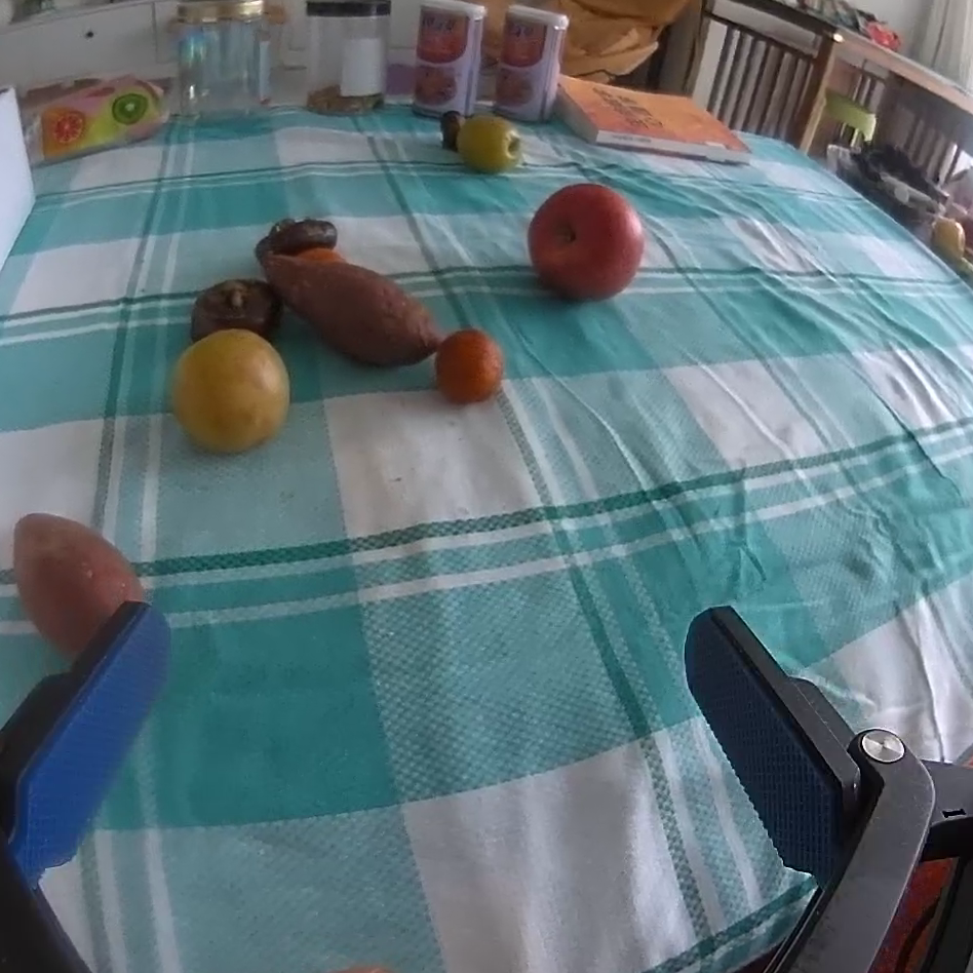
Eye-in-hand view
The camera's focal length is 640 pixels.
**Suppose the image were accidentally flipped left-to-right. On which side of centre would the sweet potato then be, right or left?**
right

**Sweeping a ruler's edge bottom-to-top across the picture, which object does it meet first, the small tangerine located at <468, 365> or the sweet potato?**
the sweet potato

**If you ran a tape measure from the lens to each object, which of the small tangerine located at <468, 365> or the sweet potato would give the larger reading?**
the small tangerine

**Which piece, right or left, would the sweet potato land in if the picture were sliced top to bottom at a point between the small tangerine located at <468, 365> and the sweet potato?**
left

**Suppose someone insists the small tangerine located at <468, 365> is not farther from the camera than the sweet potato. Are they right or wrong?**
wrong

